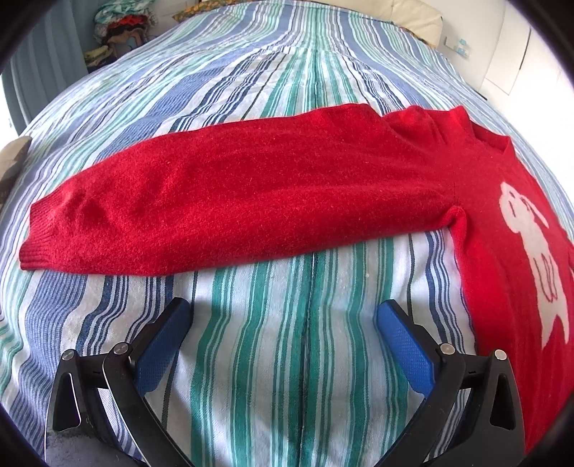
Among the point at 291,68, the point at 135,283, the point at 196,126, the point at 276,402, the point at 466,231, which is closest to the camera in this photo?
the point at 276,402

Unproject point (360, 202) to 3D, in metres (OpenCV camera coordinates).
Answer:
(0.041, -0.018, 0.110)

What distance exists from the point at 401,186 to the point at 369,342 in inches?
3.81

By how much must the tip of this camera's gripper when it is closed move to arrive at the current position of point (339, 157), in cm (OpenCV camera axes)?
(3.8, -8.8, 0.7)

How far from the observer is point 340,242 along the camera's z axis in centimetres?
10.7

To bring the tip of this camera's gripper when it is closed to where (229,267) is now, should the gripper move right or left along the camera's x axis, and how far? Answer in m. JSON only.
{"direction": "left", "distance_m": 0.025}

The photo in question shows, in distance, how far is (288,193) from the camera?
0.114m

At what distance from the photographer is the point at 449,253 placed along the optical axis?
0.364 ft

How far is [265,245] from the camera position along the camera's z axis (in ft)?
0.332

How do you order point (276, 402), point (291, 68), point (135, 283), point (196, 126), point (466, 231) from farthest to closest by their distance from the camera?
point (291, 68) → point (196, 126) → point (466, 231) → point (135, 283) → point (276, 402)

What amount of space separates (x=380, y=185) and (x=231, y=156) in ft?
0.302

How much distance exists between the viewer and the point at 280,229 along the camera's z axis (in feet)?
0.336

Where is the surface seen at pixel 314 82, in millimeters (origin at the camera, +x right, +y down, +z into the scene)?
(40, -198, 229)

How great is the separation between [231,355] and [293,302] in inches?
1.37

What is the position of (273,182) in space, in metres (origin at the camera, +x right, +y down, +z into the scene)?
(-0.005, -0.030, 0.120)

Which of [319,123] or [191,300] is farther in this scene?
[319,123]

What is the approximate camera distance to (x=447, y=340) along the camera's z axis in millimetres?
82

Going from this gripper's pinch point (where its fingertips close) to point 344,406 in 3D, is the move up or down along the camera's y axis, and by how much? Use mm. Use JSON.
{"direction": "down", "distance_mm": 34}

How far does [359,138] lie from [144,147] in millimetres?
162

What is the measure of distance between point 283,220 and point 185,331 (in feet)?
0.222

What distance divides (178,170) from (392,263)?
0.430ft

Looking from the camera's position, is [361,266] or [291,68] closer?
[361,266]

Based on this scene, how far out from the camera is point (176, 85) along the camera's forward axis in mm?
220

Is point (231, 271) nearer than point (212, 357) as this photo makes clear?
No

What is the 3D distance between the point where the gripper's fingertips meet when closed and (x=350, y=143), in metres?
0.118

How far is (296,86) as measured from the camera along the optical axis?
0.215 metres

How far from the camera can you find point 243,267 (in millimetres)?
100
